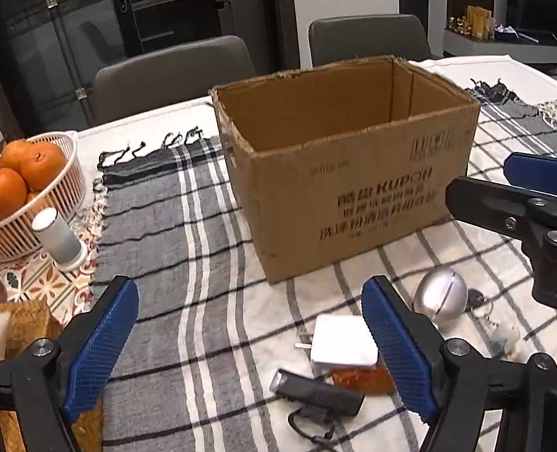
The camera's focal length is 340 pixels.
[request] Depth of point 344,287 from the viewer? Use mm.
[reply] 321 millimetres.
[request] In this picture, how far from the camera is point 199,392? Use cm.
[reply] 25.5 centimetres.
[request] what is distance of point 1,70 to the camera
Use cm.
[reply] 109.5 centimetres.
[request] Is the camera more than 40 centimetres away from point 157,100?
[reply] Yes.
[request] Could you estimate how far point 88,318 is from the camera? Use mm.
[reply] 85 millimetres.
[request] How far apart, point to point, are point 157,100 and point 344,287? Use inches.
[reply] 22.8 inches.
